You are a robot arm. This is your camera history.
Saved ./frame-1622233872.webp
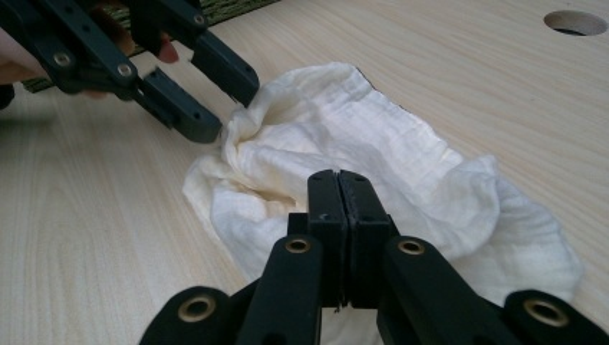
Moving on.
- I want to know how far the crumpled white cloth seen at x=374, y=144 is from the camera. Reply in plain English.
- Somewhere near 0.213 meters.
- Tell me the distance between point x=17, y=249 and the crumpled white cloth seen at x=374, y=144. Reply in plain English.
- The distance is about 0.235 meters.
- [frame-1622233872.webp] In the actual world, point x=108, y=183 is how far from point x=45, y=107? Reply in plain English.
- Somewhere around 0.141 meters.
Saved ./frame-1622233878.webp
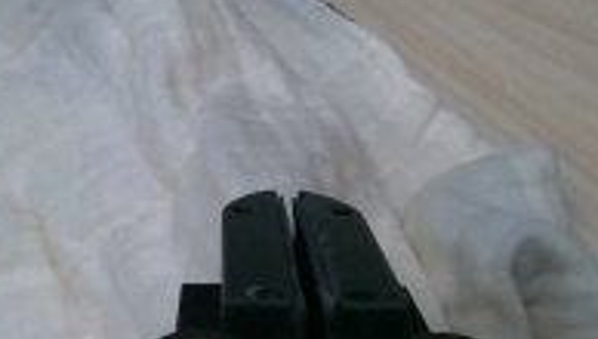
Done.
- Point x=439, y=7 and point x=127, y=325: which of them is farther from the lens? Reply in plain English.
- Point x=439, y=7 is farther.
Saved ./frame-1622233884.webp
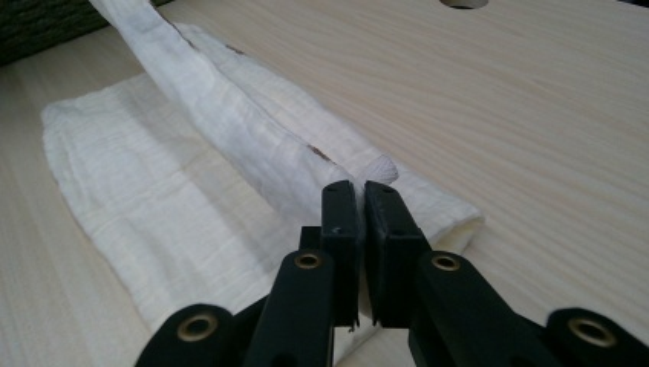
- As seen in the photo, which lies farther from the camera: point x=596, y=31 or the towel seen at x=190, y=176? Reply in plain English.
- I think point x=596, y=31.
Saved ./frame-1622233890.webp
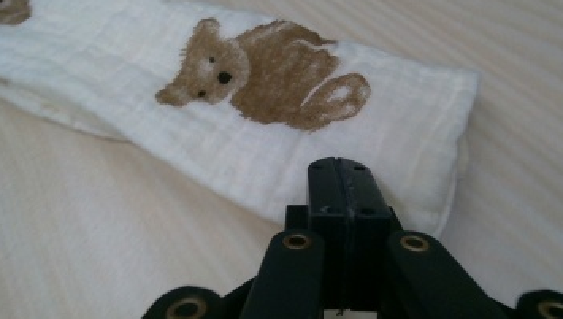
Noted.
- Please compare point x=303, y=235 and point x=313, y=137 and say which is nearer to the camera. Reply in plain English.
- Point x=303, y=235 is in front.
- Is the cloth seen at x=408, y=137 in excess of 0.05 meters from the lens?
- Yes.
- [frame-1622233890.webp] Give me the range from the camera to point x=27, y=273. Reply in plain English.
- It's roughly 0.124 meters from the lens.
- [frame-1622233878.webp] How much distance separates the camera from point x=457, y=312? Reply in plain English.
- Its depth is about 0.113 meters.
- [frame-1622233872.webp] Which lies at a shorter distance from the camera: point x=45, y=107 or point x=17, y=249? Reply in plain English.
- Pretty sure it's point x=17, y=249.
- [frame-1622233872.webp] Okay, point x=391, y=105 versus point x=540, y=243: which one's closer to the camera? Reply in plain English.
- Closer: point x=540, y=243
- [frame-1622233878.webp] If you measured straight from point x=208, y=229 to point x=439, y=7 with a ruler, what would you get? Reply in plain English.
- Around 0.117 meters, point to point.
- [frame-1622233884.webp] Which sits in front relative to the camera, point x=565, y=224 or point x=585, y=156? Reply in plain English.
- It's point x=565, y=224.
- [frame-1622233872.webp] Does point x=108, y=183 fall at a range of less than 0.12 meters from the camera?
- No.
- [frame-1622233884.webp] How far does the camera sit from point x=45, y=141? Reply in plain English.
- It's roughly 0.247 meters from the lens.
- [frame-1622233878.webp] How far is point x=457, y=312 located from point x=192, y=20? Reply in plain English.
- Around 0.110 meters.
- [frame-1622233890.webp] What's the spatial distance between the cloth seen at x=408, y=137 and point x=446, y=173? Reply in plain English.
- My estimate is 0.015 meters.
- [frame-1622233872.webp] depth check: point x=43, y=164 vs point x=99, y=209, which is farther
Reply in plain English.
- point x=43, y=164
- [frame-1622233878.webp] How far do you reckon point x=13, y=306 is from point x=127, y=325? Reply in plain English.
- Around 0.033 meters, point to point.
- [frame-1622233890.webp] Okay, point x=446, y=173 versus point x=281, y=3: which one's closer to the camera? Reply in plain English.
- Point x=446, y=173 is closest.
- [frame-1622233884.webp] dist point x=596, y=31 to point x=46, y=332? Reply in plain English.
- Best guess: 0.440 meters.
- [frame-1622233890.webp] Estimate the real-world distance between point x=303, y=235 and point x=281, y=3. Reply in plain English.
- Looks like 0.132 meters.
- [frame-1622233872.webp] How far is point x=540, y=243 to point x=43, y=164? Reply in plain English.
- Somewhere around 0.325 meters.
